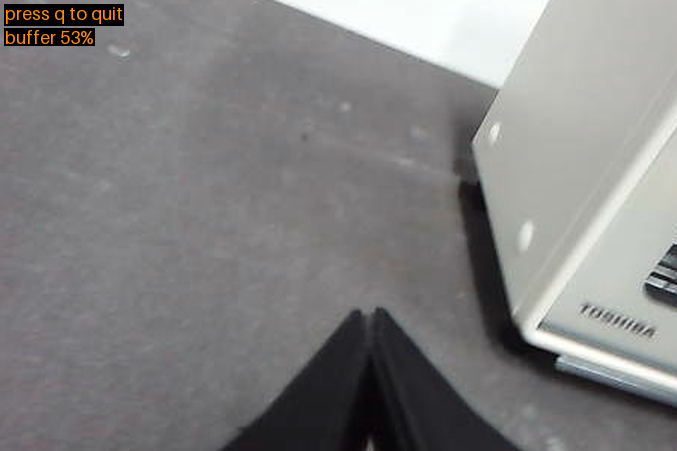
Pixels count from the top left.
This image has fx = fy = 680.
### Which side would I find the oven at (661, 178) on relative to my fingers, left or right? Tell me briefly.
It's right for the oven at (661, 178).

